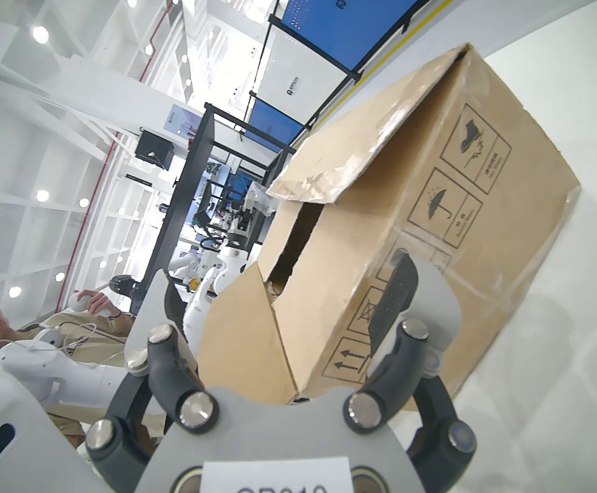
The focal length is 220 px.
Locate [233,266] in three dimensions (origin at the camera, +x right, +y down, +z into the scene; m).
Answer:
(-0.133, 0.033, 0.563)

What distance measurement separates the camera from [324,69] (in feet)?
8.458

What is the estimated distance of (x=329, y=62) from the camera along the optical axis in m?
2.455

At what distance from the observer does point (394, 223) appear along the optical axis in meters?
0.128

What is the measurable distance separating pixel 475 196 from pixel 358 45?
9.820ft

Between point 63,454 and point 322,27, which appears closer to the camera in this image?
point 63,454

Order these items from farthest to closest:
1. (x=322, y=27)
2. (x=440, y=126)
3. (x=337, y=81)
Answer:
(x=337, y=81)
(x=322, y=27)
(x=440, y=126)

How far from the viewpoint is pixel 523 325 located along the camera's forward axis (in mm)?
176

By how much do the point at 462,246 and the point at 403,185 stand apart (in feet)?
0.208

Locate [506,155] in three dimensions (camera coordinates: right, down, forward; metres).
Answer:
(0.143, -0.065, 0.133)

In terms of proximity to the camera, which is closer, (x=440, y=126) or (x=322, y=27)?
(x=440, y=126)

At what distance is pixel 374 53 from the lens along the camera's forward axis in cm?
217.7

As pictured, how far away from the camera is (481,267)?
15.5cm

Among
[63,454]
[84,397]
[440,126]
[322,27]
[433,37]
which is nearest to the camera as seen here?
[440,126]

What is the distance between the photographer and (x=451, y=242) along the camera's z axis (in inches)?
5.60

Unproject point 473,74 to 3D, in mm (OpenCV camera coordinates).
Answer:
(104, -101, 111)

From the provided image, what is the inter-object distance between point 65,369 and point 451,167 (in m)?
0.741

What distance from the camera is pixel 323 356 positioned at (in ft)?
0.475

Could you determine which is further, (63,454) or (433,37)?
(433,37)

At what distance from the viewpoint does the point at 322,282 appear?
17.0 cm

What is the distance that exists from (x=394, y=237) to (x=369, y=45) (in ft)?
9.833

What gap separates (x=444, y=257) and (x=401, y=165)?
0.066m

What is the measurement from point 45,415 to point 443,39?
245.1 centimetres
